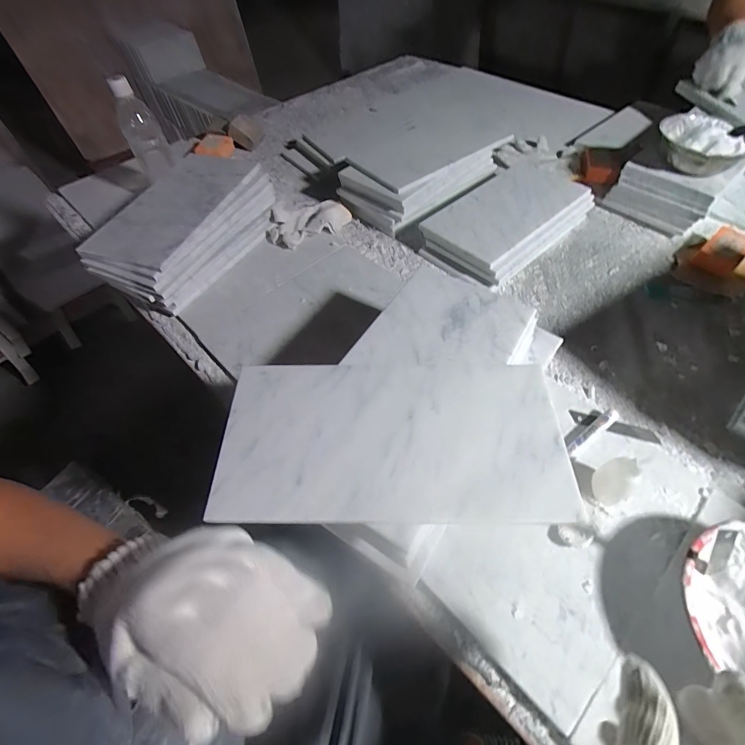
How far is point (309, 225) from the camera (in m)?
0.69
